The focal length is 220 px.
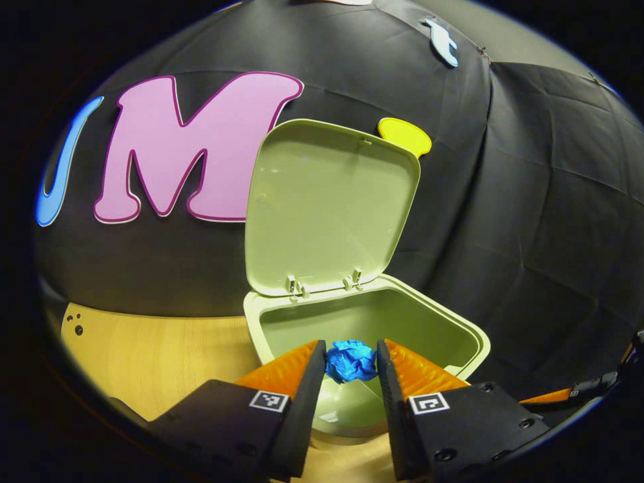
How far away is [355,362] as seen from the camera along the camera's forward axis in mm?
116

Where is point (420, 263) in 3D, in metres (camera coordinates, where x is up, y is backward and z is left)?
(-0.078, -0.606, -0.301)

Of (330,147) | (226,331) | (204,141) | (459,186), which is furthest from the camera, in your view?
(459,186)

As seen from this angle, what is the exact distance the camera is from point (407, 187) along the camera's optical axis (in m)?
0.249

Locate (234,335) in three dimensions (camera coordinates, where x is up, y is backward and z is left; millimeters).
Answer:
(-258, -457, 227)

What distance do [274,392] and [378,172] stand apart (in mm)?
239

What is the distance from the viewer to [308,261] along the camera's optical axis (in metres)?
0.241

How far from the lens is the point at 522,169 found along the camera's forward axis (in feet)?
1.412

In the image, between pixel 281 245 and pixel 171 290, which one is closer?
pixel 281 245

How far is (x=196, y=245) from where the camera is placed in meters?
0.357

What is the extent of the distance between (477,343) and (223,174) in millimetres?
438

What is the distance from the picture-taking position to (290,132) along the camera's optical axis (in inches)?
6.41

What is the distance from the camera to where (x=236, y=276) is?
0.415 m

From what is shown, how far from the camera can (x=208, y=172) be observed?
1.006 feet

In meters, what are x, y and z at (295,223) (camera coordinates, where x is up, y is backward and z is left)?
(0.020, -0.212, 0.027)

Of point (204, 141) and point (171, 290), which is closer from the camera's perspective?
point (204, 141)

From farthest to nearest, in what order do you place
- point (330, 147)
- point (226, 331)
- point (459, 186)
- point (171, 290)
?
1. point (459, 186)
2. point (226, 331)
3. point (171, 290)
4. point (330, 147)

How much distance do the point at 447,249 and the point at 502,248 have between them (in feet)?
0.662

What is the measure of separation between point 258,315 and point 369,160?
214mm

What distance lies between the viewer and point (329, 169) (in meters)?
0.199

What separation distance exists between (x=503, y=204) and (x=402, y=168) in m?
0.549

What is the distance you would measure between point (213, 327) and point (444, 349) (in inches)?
20.40

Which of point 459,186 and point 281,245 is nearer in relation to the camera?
point 281,245
